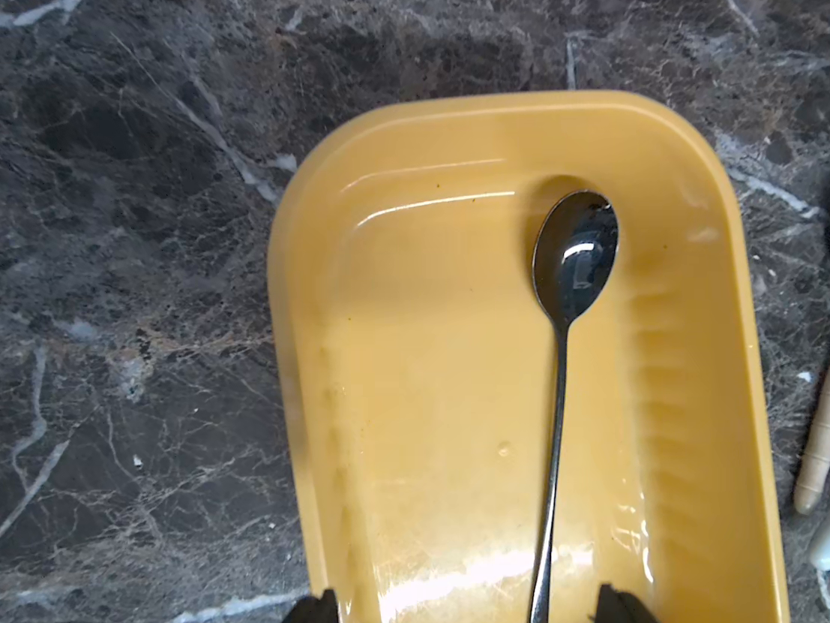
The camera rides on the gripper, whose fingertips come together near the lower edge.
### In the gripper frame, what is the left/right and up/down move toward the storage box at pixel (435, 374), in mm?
left: 10 mm and down: 28 mm

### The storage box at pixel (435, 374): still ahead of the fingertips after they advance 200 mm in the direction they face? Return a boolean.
false

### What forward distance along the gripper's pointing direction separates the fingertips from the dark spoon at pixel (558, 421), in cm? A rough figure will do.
about 12 cm

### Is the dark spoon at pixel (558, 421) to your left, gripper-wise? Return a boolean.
false

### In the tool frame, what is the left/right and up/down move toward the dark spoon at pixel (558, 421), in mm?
right: 45 mm and down: 50 mm

